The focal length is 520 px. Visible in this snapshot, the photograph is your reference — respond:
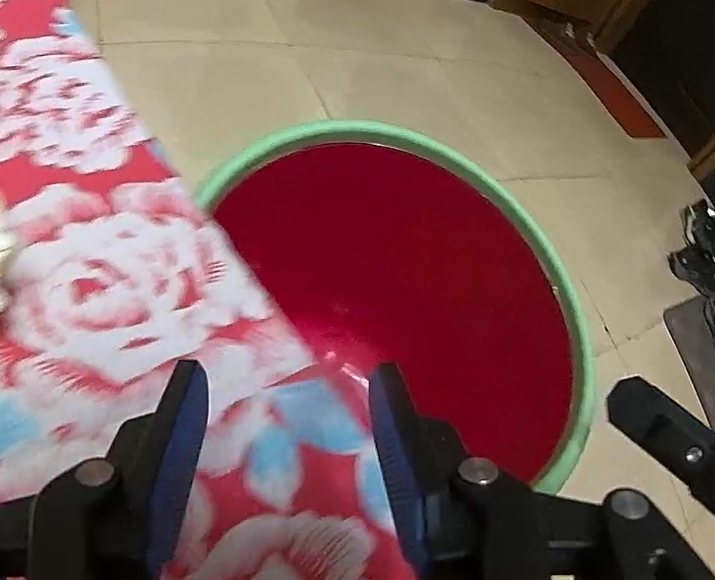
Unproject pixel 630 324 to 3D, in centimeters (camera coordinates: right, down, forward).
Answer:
(70.0, 10.0, 118.8)

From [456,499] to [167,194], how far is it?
176 mm

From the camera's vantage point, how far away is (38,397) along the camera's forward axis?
5.69 inches

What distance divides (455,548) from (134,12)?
1.404 metres

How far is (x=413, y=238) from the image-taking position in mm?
372

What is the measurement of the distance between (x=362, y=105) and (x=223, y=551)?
1.198 m

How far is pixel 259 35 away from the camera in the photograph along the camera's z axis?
4.019ft

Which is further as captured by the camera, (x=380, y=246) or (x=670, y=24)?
(x=670, y=24)

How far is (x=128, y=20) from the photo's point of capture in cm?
107.4

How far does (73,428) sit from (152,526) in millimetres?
96

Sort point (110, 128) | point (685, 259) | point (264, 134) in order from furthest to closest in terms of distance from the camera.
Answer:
point (685, 259) > point (264, 134) > point (110, 128)

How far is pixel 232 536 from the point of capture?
0.488 ft

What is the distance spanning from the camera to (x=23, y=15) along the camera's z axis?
0.745ft

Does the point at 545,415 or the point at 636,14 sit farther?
the point at 636,14

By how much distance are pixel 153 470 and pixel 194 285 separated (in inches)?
4.64

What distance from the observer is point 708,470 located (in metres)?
0.125

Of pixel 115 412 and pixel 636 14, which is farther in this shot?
pixel 636 14

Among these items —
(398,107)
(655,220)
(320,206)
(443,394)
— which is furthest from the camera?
(655,220)

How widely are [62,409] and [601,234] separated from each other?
144.4 cm

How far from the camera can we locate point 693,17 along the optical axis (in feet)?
6.051

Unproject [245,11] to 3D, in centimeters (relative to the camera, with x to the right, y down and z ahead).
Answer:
(-29.8, -77.7, 126.3)

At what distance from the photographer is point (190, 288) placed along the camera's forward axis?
18.7 centimetres

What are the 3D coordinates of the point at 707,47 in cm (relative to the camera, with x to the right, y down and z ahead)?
(172.2, -107.9, 183.3)
